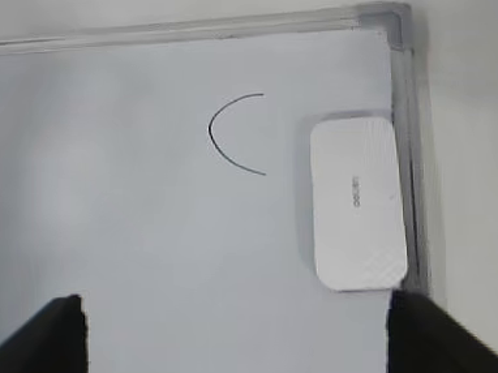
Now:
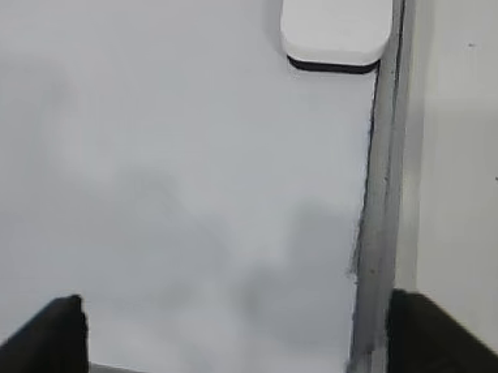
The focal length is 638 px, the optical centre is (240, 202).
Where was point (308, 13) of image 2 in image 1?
[335, 248]
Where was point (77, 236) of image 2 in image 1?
out of view
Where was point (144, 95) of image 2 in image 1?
[219, 330]
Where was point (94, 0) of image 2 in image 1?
[164, 247]
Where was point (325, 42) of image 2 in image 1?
[353, 274]
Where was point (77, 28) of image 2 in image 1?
[156, 275]
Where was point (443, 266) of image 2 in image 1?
out of view
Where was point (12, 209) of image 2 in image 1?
out of view
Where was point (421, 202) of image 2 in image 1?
out of view
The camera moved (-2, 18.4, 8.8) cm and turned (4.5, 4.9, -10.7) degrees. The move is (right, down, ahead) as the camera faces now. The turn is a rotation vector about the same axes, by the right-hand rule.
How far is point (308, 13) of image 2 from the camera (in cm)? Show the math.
Same point in image 1: (335, 248)
Lens distortion: small
Corrected for the turn = (335, 248) rotated by (-4.5, -4.9, 10.7) degrees = (266, 310)
Parallax in y = 310 - 13 = 297 px
Pixels from centre = 310 - 202 = 108 px
Depth = (focal length × move down - pixels from centre × move ahead) / parallax = (638 × 18.4 - 108 × 8.8) / 297 = (11739.2 - 950.4) / 297 = 10788.8 / 297 = 36.3 cm
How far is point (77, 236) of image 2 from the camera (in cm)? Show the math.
Same point in image 1: out of view, so can't triangulate
Depth by eye ≈ 33.5 cm
